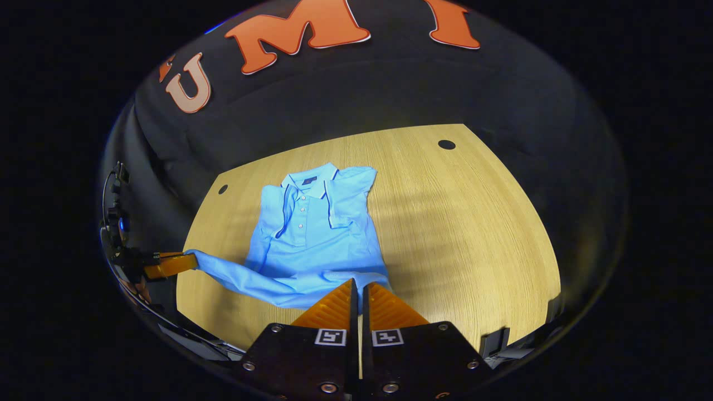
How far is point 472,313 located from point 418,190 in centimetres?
29.9

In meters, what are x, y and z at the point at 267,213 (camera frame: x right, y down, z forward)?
(-0.220, 0.021, 0.398)

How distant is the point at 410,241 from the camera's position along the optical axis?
0.300 meters

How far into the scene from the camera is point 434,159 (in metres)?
0.420

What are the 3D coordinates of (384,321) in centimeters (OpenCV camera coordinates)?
(1.5, 7.5, 8.1)

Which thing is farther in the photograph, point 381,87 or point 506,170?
point 381,87

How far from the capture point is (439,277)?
24.8 cm

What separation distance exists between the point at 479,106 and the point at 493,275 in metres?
0.561

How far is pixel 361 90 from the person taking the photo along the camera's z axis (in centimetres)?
39.7

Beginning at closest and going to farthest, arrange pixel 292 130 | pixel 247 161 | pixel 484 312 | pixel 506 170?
pixel 484 312 < pixel 506 170 < pixel 292 130 < pixel 247 161

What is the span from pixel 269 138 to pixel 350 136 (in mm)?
288

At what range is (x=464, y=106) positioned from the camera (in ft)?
1.351

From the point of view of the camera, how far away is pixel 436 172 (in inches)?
15.26

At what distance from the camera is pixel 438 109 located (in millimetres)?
447

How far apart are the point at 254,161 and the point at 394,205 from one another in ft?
1.961

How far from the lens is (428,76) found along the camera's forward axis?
334 millimetres

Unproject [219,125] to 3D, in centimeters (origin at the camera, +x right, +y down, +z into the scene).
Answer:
(-49.2, -32.3, 43.0)

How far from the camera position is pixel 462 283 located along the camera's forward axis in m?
0.229

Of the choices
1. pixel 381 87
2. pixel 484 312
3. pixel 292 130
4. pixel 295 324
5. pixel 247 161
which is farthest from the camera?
pixel 247 161

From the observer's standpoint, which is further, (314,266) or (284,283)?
(314,266)

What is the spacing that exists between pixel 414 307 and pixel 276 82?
0.654 m

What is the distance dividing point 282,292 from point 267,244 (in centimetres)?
15.8

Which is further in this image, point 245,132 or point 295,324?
point 245,132
